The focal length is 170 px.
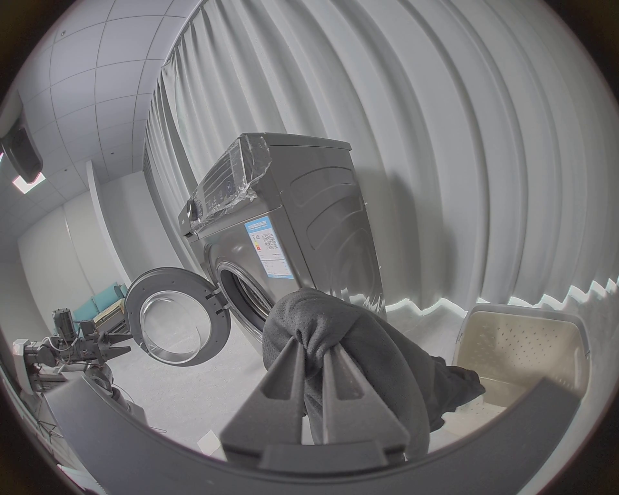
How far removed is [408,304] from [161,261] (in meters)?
4.60

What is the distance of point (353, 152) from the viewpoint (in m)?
0.61

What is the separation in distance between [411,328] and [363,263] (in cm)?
53.6

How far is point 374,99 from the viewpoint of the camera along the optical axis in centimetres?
48.5

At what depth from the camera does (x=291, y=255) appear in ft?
0.87

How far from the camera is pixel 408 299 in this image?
32.56 inches

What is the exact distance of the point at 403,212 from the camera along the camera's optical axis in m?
0.64

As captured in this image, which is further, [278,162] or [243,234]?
[243,234]

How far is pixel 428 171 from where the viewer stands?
0.53 m

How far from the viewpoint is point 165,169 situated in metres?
1.47

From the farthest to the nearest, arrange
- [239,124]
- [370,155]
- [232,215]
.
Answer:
[239,124], [370,155], [232,215]

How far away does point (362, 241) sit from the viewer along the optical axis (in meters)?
0.48

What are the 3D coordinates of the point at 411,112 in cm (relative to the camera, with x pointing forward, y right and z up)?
(45.7, 37.7, 50.1)

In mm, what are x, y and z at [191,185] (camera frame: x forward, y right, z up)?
(1336, -1128, 587)

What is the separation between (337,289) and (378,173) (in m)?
0.55

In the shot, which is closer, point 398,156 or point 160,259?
point 398,156

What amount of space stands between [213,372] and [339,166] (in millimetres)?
1239
